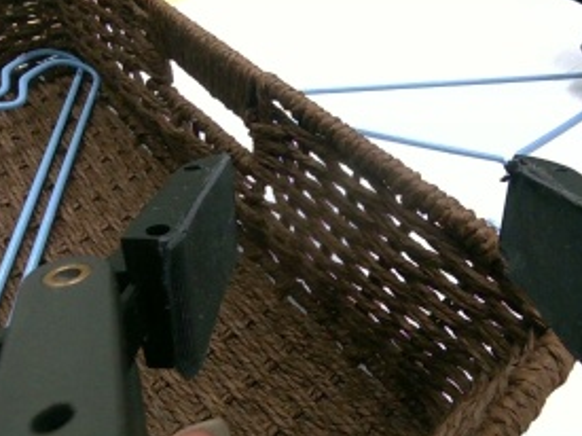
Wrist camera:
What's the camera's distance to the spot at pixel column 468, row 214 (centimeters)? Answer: About 14.2 centimeters
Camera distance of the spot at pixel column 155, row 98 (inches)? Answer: About 10.8 inches
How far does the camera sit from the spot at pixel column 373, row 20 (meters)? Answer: About 0.465 meters
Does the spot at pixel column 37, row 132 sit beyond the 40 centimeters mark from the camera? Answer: No
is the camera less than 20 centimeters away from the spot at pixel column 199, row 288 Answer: Yes
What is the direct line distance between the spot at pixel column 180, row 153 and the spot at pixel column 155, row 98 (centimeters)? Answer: About 3.4 centimeters
